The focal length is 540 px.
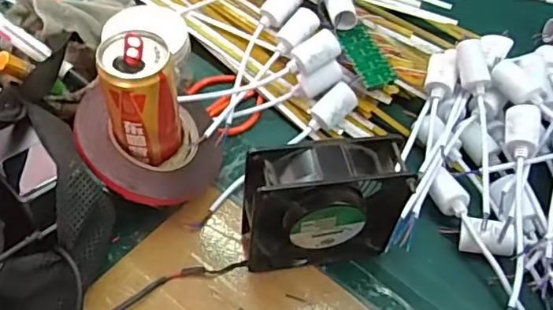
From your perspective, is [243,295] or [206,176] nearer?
[243,295]

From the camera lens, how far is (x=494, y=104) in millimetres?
537

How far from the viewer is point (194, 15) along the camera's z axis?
0.616m

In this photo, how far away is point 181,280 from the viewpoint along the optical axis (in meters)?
0.451

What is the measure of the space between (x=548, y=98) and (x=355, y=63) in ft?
0.645

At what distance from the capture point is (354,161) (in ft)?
1.315

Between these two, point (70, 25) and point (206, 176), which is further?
point (70, 25)

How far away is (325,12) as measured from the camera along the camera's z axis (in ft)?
1.933

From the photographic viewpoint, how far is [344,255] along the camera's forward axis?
0.479 m

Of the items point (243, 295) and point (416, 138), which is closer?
point (243, 295)

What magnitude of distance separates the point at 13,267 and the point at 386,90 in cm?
38.2

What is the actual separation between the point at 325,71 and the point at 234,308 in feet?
0.816

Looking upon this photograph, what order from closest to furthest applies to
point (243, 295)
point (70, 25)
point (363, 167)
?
point (363, 167) < point (243, 295) < point (70, 25)

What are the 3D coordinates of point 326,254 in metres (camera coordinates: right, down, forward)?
(0.044, 0.087, 0.474)

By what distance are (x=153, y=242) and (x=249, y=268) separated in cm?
8.9

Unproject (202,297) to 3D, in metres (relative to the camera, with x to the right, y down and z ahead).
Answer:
(-0.060, 0.116, 0.443)

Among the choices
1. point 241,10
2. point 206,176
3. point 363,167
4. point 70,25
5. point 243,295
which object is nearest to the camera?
point 363,167

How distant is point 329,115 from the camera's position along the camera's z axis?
0.537m

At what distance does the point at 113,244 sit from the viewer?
478mm

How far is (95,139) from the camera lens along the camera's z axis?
451 mm

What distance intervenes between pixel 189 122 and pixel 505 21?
415 millimetres

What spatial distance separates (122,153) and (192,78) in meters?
0.166

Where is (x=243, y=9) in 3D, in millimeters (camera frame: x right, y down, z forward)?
(-38, -169, 626)
